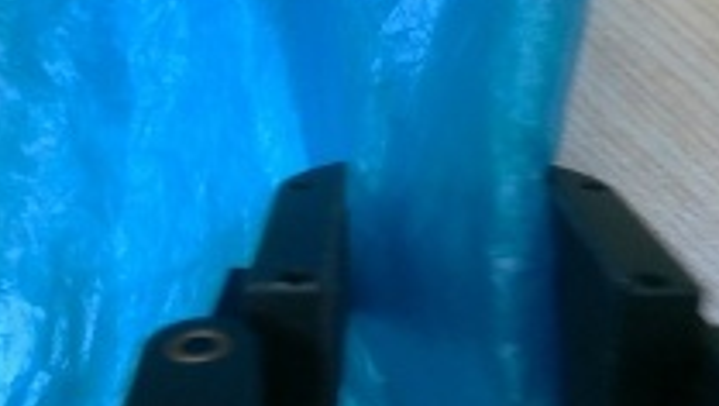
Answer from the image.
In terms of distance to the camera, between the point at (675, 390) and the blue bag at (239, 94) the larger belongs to the blue bag at (239, 94).
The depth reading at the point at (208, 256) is 10.0 centimetres.
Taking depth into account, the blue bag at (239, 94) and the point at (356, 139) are 1.8 centimetres apart.
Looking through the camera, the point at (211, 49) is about 10.7 centimetres away.
